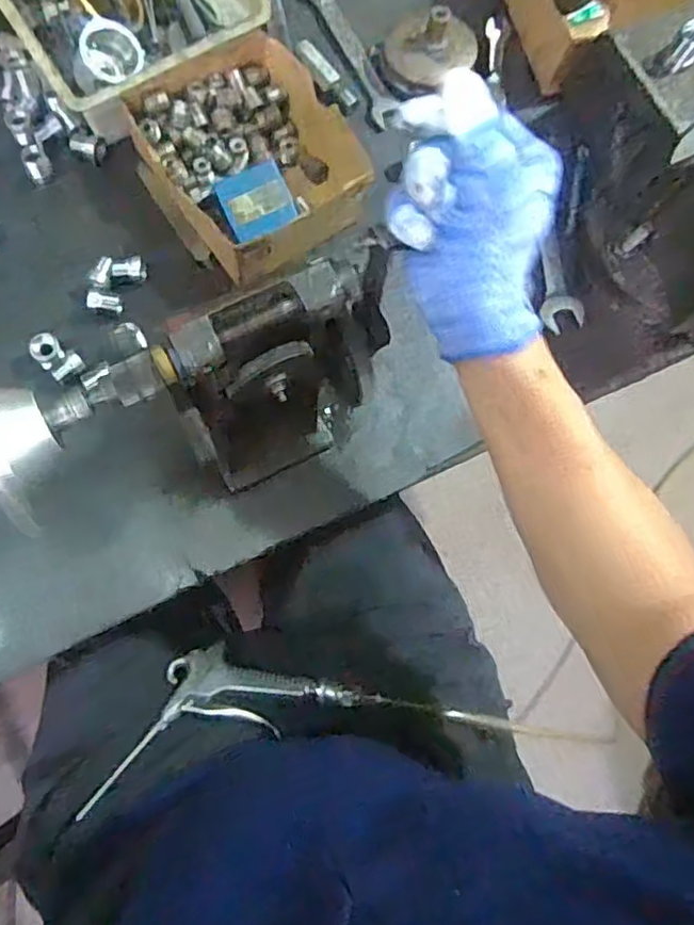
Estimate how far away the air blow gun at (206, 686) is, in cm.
56.2
